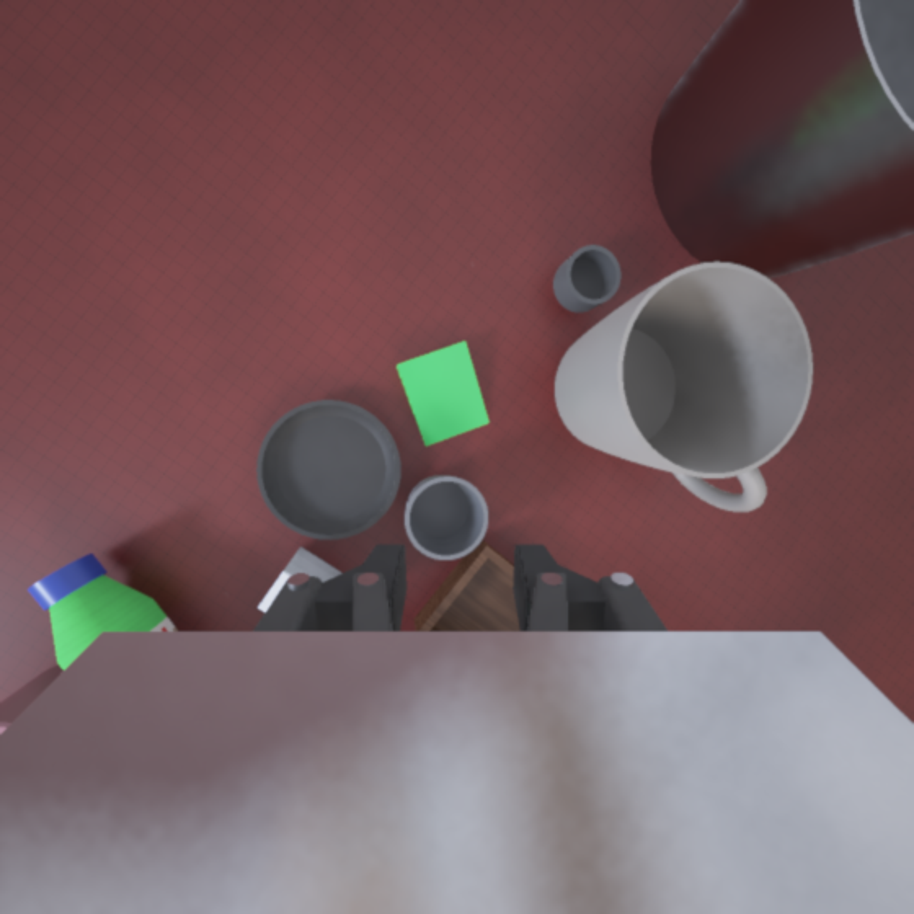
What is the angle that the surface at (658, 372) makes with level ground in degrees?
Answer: 0
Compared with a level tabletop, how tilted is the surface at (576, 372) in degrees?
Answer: 85
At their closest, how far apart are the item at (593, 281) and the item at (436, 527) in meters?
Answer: 0.13
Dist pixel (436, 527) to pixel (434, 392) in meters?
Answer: 0.08
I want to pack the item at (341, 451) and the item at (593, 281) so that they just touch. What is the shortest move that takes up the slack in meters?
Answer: 0.13
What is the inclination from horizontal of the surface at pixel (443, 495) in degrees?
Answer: 0
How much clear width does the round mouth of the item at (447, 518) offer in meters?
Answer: 0.04
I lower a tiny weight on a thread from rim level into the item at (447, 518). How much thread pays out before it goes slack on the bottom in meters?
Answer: 0.03
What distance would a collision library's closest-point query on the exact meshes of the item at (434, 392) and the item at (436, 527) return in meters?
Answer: 0.02
